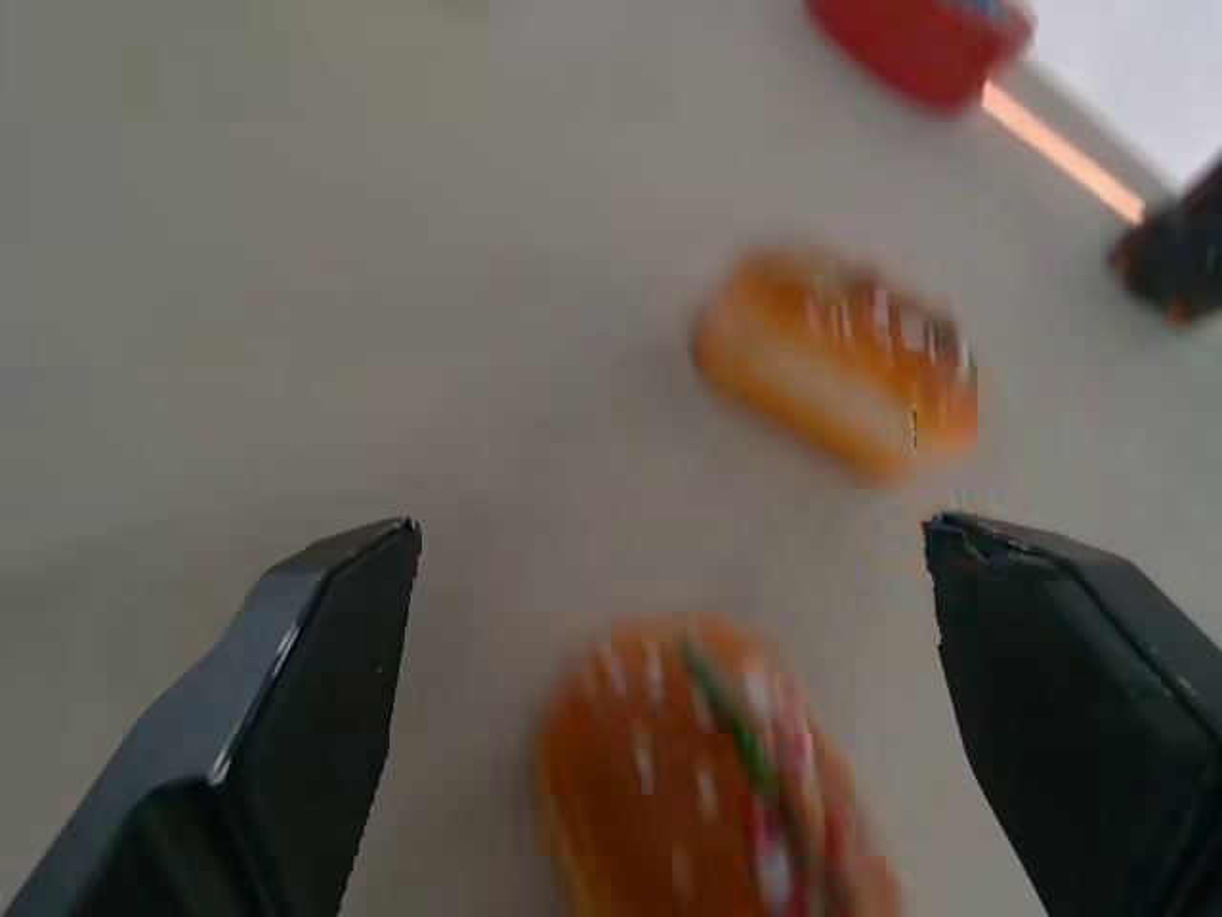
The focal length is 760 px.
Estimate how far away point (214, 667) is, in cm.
6.5
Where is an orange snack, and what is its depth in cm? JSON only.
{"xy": [825, 348], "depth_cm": 18.8}
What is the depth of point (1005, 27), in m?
0.37
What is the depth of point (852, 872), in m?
0.12
